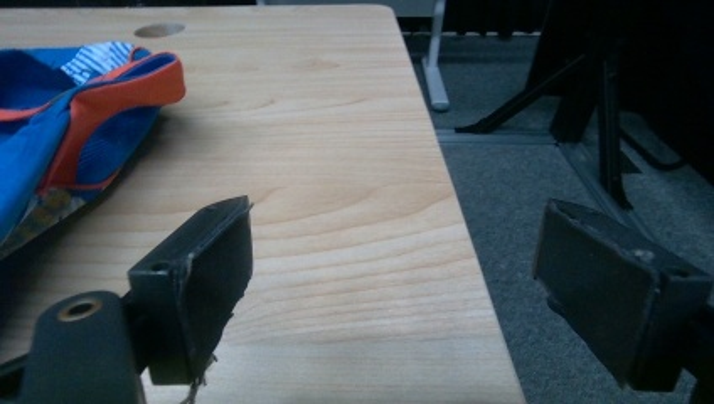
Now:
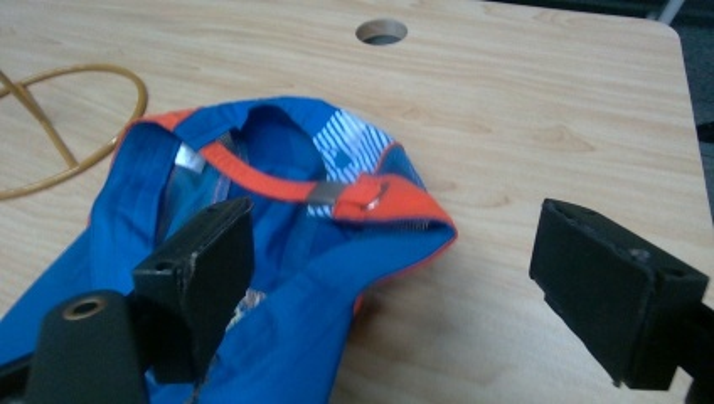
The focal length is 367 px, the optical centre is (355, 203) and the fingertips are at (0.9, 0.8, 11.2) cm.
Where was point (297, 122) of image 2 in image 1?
[46, 63]
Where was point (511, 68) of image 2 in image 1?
[274, 36]
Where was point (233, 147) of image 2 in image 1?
out of view
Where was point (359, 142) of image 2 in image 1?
[109, 58]
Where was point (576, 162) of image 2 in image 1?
[326, 73]
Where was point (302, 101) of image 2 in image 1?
[52, 50]
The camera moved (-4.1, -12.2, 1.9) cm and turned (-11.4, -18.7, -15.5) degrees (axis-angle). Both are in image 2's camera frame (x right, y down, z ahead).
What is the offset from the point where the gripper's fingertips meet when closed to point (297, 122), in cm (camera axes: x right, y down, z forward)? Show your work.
In image 1: (46, 63)
Lens distortion: small
Corrected for the turn = (46, 63) rotated by (11.4, 18.7, 15.5) degrees = (240, -53)
Shift in y = -53 - 122 = -175 px
Pixels from centre = -53 - 203 = -256 px
Depth = (focal length · move down - pixels from centre · move ahead) / shift = (367 · (-12.2) - (-256) · 1.9) / (-175) = (-4477.4 - (-486.4)) / (-175) = -3991 / (-175) = 22.8 cm
Right of the camera = (x - centre x) · depth / focal length = (297 - 355) · 22.8 / 367 = -3.6 cm
Down from the camera = (y - centre y) · depth / focal length = (122 - 203) · 22.8 / 367 = -5.0 cm
Offset = (right, down, depth) - fingertips = (-3.6, -5.0, 22.8) - (0.9, 0.8, 11.2) = (-4.5, -5.8, 11.6) cm
Between the fingers? no
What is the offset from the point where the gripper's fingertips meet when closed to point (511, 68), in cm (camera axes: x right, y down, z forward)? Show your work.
In image 1: (274, 36)
Lens distortion: small
Corrected for the turn = (274, 36) rotated by (11.4, 18.7, 15.5) degrees = (456, -64)
Shift in y = -64 - 68 = -132 px
Pixels from centre = -64 - 203 = -267 px
Depth = (focal length · move down - pixels from centre · move ahead) / shift = (367 · (-12.2) - (-267) · 1.9) / (-132) = (-4477.4 - (-507.3)) / (-132) = -3970.1 / (-132) = 30.1 cm
Right of the camera ≈ 12.9 cm
Down from the camera ≈ -11.2 cm
Offset = (right, down, depth) - fingertips = (12.9, -11.2, 30.1) - (0.9, 0.8, 11.2) = (12.0, -12.0, 18.9) cm
Between the fingers? no
